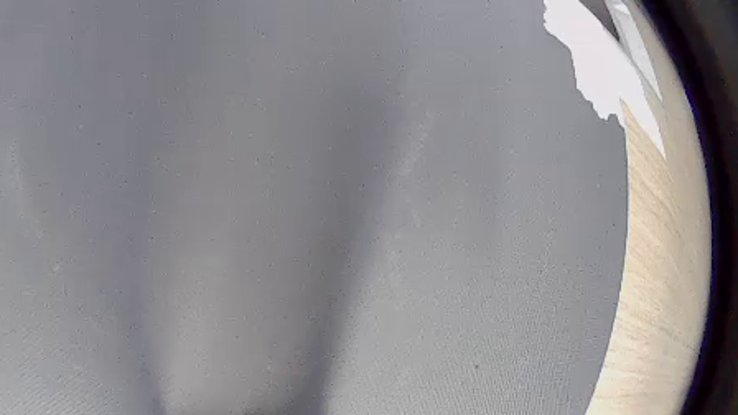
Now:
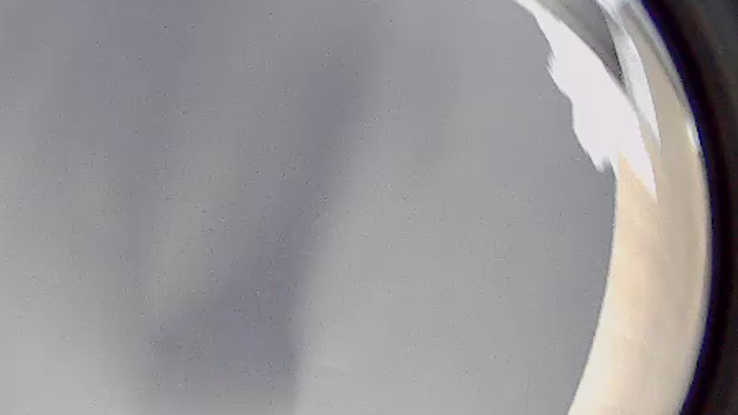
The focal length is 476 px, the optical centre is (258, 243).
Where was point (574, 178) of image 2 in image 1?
[579, 133]
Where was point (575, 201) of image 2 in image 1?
[583, 160]
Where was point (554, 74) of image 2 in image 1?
[543, 18]
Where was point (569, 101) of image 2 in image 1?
[563, 47]
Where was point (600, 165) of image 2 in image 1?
[606, 119]
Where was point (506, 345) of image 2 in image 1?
[513, 336]
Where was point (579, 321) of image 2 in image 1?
[597, 303]
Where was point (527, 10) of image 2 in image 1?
out of view
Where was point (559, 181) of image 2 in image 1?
[562, 137]
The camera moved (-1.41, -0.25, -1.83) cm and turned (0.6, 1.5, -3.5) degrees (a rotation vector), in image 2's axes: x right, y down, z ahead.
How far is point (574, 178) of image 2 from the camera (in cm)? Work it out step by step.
Match in image 1: (579, 133)
Lens distortion: too large to triangulate
Estimated depth: about 10.3 cm
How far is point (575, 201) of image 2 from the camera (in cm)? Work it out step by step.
Match in image 1: (583, 160)
Lens distortion: too large to triangulate
Estimated depth: about 10.4 cm
